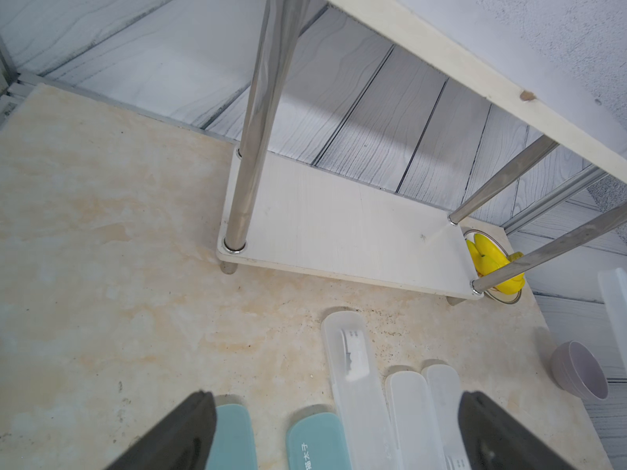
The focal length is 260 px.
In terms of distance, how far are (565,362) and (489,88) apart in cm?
64.0

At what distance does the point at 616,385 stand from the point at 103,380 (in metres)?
0.947

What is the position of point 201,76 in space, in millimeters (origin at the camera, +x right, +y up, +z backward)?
(-181, 242, -462)

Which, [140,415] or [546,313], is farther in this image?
[546,313]

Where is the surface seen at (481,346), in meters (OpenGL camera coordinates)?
(0.348, -0.215, -0.515)

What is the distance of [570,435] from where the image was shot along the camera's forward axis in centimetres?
48.6

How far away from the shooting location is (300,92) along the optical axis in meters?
0.487

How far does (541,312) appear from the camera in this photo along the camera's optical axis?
0.655m

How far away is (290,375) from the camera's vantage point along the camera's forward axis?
0.354 m

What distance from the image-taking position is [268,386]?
33.8 cm

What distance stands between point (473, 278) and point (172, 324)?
526 millimetres

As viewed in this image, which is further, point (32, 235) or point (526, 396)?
point (526, 396)

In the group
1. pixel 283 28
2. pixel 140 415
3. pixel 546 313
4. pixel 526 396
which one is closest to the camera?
pixel 283 28

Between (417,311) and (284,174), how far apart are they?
34.3 cm

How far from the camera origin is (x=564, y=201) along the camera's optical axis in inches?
26.77

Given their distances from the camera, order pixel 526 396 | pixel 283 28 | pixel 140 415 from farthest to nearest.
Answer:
pixel 526 396 → pixel 140 415 → pixel 283 28

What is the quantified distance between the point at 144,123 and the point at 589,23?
73.8cm

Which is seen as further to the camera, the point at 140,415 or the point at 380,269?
the point at 380,269

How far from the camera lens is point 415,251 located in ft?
1.579

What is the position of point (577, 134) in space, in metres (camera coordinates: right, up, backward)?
(0.216, 0.077, -0.207)

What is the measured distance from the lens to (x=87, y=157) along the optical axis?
0.403 meters

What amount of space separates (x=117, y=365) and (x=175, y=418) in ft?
0.950

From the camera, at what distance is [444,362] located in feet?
1.512
